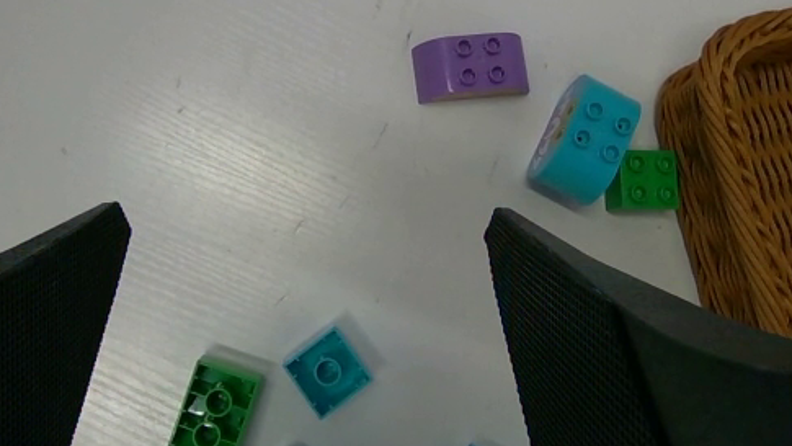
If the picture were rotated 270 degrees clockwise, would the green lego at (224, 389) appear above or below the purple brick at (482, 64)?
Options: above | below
below

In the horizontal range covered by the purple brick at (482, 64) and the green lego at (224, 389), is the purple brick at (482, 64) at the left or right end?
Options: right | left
right

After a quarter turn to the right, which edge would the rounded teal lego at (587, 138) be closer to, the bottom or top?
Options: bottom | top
bottom

